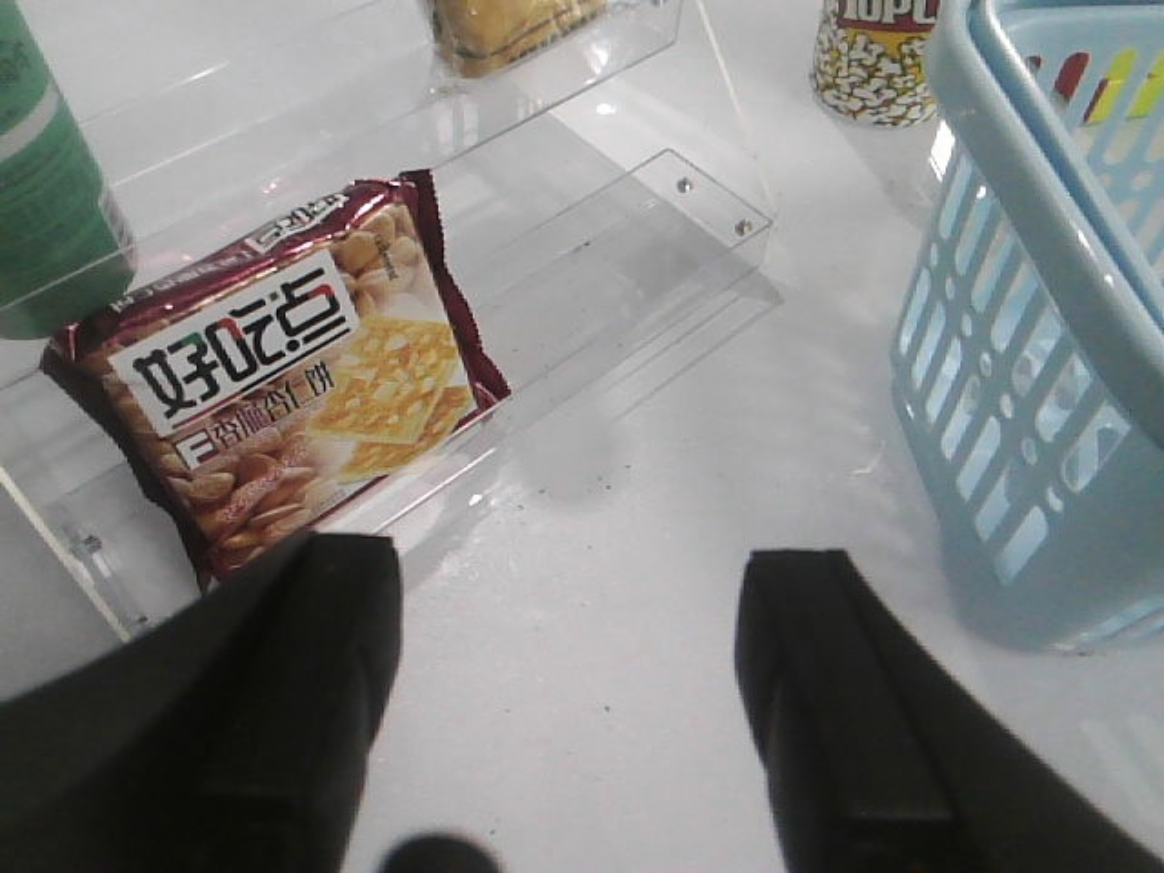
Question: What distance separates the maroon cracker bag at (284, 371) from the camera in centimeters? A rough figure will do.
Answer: 32 cm

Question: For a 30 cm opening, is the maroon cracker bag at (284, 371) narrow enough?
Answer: Yep

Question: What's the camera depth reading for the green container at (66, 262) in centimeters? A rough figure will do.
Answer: 30 cm

